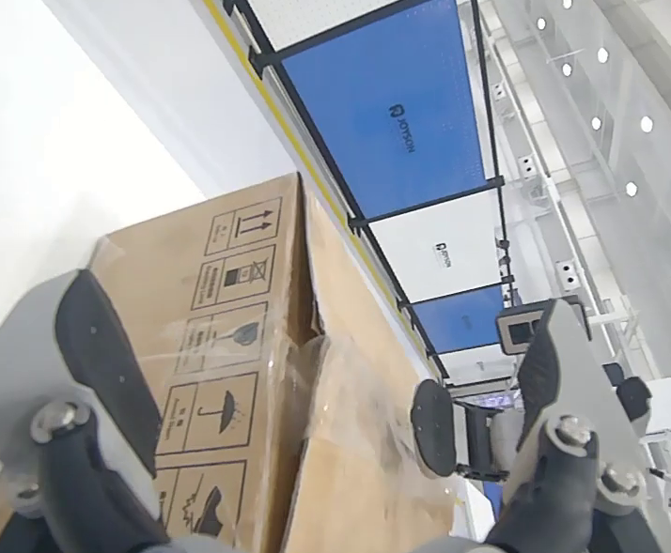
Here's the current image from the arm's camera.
The estimated depth of the point at (x=125, y=242) from the camera is 0.31 m.
The camera is separated from the point at (x=593, y=108) by 6.85 m.
In this photo, of the point at (x=501, y=177) and the point at (x=357, y=95), the more distant one is the point at (x=501, y=177).
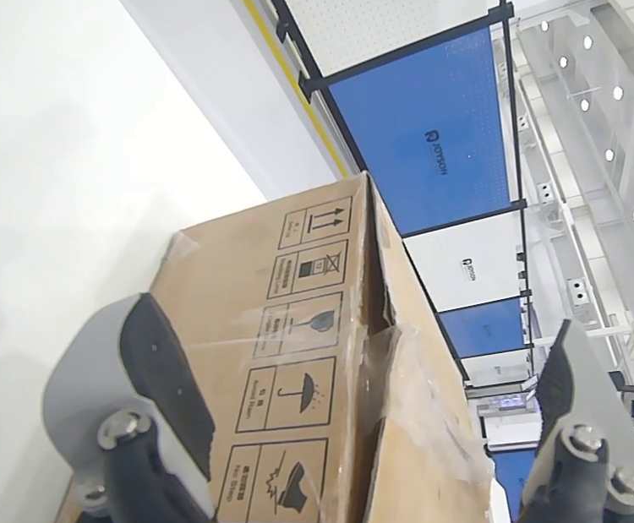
The estimated depth of the point at (x=337, y=110) from the camera is 2.49 m.
The camera is separated from the point at (x=436, y=176) by 2.80 m.
In this photo, of the point at (x=177, y=514) and the point at (x=527, y=340), the more distant one is the point at (x=527, y=340).
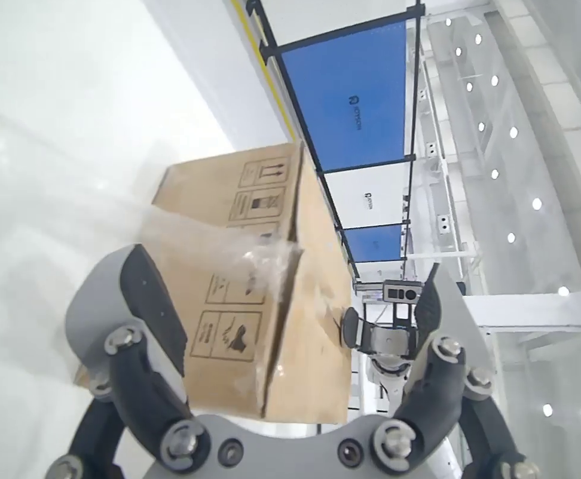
The estimated depth of the point at (x=31, y=206) from the camera is 0.20 m.
The camera is separated from the point at (x=410, y=76) by 2.28 m.
In this photo, of the point at (x=357, y=127) and the point at (x=217, y=344), the more distant one is the point at (x=357, y=127).
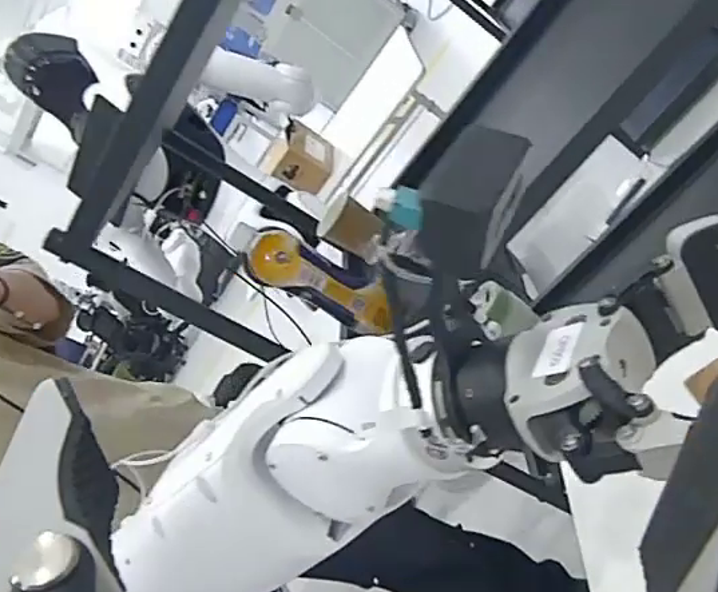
The estimated depth of the point at (x=705, y=434) from the camera is 0.09 m.
The camera is separated from the point at (x=663, y=128) by 1.53 m.
In this photo, of the point at (x=177, y=488) and the point at (x=609, y=491), the more distant one is the point at (x=609, y=491).
